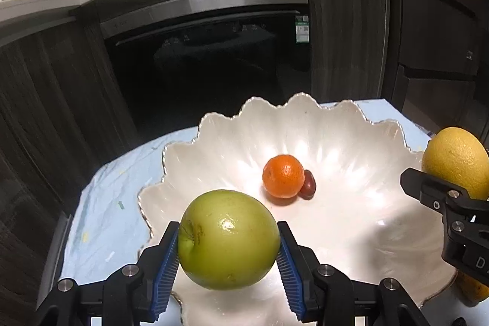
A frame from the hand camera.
Suppose a cable pulls the green apple and the dark red grape near (309, 184) toward the lens at the same speed. Does the dark red grape near (309, 184) arrive first?
no
After turning the picture upside down, would the small orange tangerine near (283, 176) end up nearer the bottom edge than the green apple?
yes
Would the test x < width / 2 evaluate to true for the white scalloped bowl near (342, 139)?
no
If a gripper meant to grasp the rightmost of the dark red grape near (309, 184) or the green apple in the image slipped onto the other one, which did it end up grasping?
the green apple
Camera's view: is rightward or leftward the way to push the dark red grape near (309, 184) so it ends up touching the green apple?
leftward
If the arm drove the camera straight at either of the green apple or the dark red grape near (309, 184) at the same speed, which would leave more time to stop before impact?
the dark red grape
